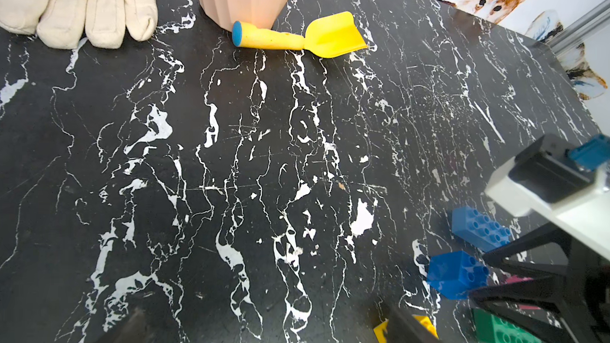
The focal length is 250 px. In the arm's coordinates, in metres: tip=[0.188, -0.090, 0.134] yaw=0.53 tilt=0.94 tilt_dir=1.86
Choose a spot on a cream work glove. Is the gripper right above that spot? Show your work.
Cream work glove: pixel (45, 2)
Going straight down, the gripper lands at: (221, 312)
Gap right in the picture ~ -0.196 m
Gap up in the picture ~ 0.262 m
Picture right, in the arm's axes = (cos(yaw), sin(yaw)) = (cos(0.53), sin(0.53)) = (0.863, 0.506)
Picture up, in the arm's axes = (-sin(yaw), cos(yaw)) = (-0.506, 0.863)
Move = gap right * picture right + gap up * picture up = -0.196 * (0.863, 0.506) + 0.262 * (-0.506, 0.863) = (-0.302, 0.127) m
Target = tip + move = (0.188, -0.090) + (-0.302, 0.127) = (-0.114, 0.037) m
Distance to move = sqrt((-0.302)**2 + 0.127**2) = 0.328 m
Lined up (within 0.02 m)? 0.328 >= 0.02, so no
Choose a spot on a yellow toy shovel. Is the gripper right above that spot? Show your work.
Yellow toy shovel: pixel (334, 38)
Going straight down, the gripper lands at: (221, 312)
Gap right in the picture ~ 0.137 m
Gap up in the picture ~ 0.338 m
Picture right, in the arm's axes = (cos(yaw), sin(yaw)) = (cos(0.53), sin(0.53)) = (0.863, 0.506)
Picture up, in the arm's axes = (-sin(yaw), cos(yaw)) = (-0.506, 0.863)
Move = gap right * picture right + gap up * picture up = 0.137 * (0.863, 0.506) + 0.338 * (-0.506, 0.863) = (-0.053, 0.361) m
Target = tip + move = (0.188, -0.090) + (-0.053, 0.361) = (0.135, 0.271) m
Distance to move = sqrt((-0.053)**2 + 0.361**2) = 0.365 m
Lined up (within 0.02 m)? 0.365 >= 0.02, so no
